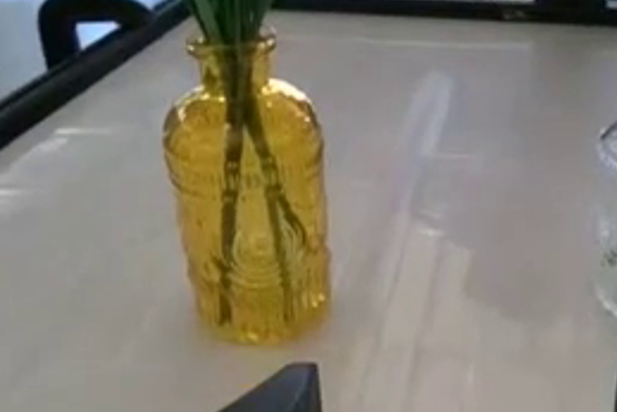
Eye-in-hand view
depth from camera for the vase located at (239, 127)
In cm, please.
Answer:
Approx. 30.0 cm
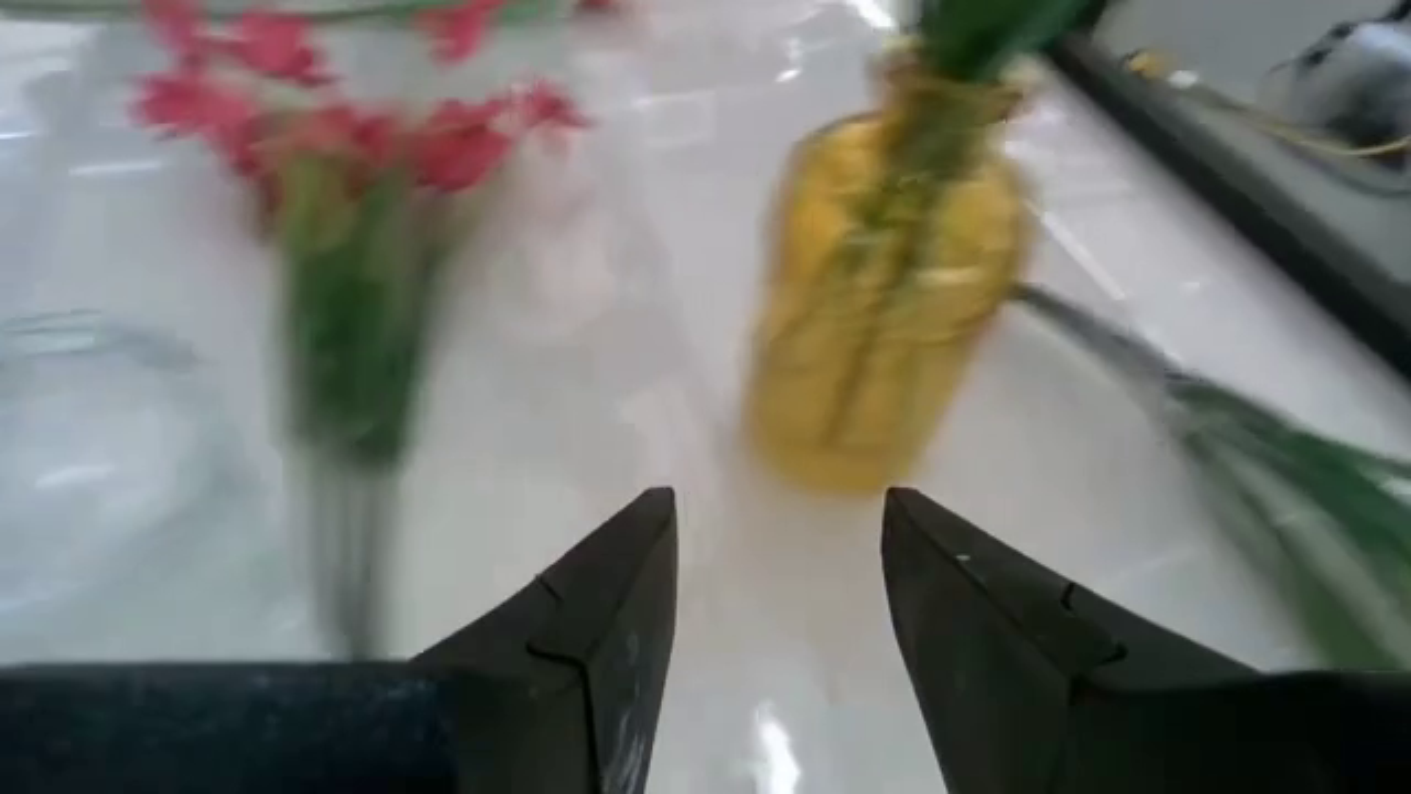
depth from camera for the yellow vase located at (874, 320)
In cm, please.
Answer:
Approx. 17.4 cm
